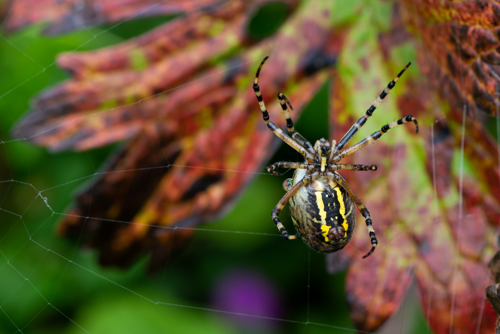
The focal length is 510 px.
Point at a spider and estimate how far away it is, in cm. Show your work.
Pixel: (323, 180)
Opposite edges: (268, 55), (322, 252)
Size in pixels = √((322 − 268)² + (252 − 55)²) = 204 px
Physical size ≈ 3.0 cm
Depth = focal length × physical size / size in pixels = 510 × 3.0 / 204 = 7.5 cm
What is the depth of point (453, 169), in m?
0.076
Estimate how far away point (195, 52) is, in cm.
7.9
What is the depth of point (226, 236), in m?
0.088
